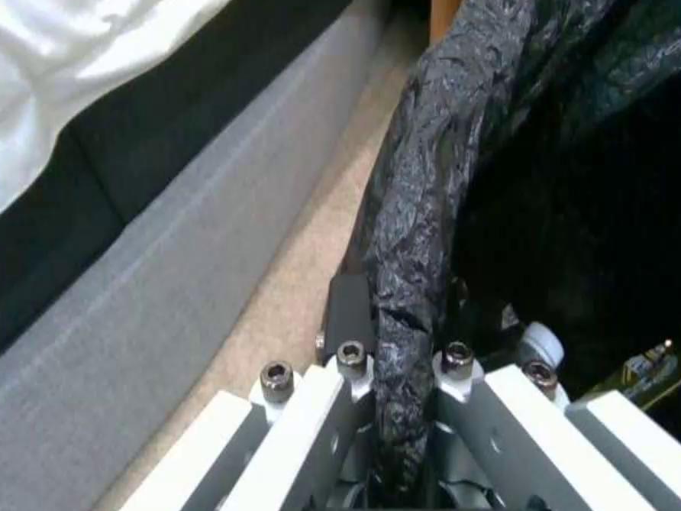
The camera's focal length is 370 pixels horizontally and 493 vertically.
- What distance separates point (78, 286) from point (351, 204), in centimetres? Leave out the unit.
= 42.4
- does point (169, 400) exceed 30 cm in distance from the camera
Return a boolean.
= true
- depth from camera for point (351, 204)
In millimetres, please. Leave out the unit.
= 676
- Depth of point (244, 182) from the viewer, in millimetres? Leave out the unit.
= 516
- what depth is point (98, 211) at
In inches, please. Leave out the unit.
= 14.7
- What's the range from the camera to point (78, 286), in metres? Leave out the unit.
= 0.369
